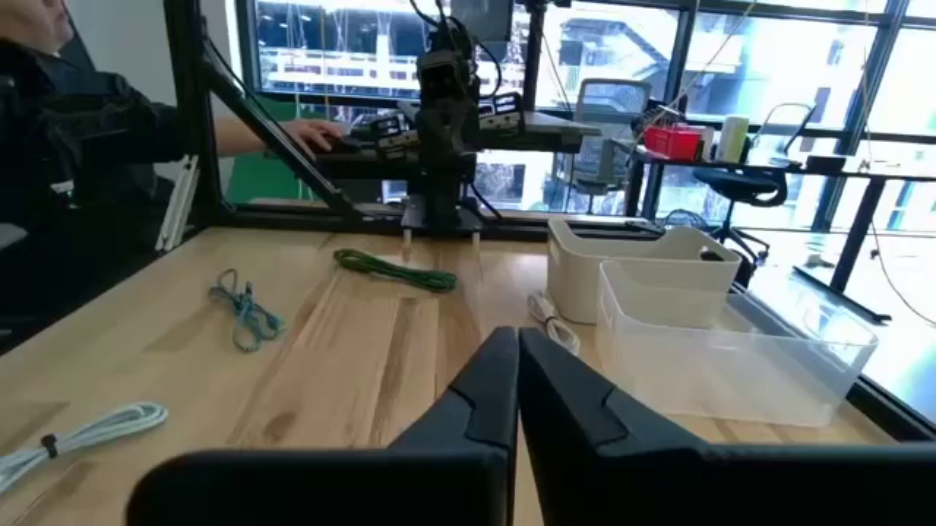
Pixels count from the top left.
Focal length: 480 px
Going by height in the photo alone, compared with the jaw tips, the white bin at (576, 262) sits higher.
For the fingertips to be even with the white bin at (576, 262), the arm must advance 364 mm.
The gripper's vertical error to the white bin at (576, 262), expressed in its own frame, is 116 mm down.
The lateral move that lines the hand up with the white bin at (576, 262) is 91 mm to the right.
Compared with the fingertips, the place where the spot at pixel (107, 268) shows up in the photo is higher.
